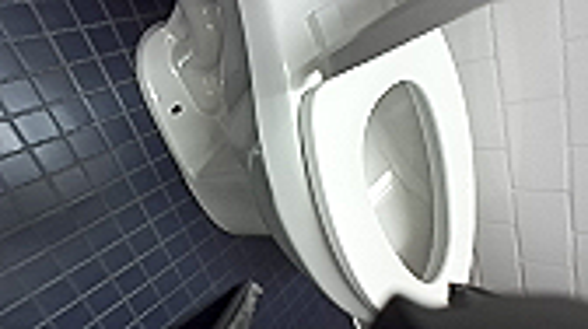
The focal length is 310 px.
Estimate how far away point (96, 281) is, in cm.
55.6
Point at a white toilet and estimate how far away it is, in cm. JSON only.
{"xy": [320, 152], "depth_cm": 30.1}
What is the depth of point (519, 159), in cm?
52.4
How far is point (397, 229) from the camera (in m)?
0.493
